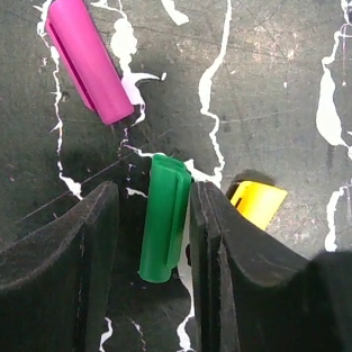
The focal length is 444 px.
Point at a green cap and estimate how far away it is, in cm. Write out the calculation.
Position in the image: (163, 231)
Opposite edges: (159, 282), (173, 157)
Size in pixels = √((173 - 159)² + (282 - 157)²) = 126 px
Physical size ≈ 4.3 cm
Depth = focal length · physical size / size in pixels = 444 · 4.3 / 126 = 15.2 cm
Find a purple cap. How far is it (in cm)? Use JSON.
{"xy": [88, 71], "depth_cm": 13.8}
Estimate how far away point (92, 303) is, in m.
0.10
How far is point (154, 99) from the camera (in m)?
0.15
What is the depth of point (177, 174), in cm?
14.5
